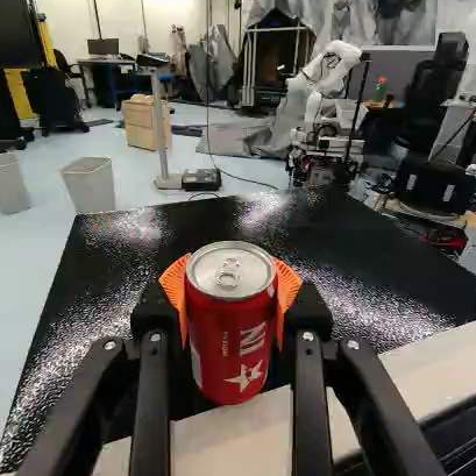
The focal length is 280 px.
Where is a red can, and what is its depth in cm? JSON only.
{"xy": [234, 333], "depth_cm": 15.8}
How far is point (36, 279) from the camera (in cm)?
146.8
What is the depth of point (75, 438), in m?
0.087
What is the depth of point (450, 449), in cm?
17.5
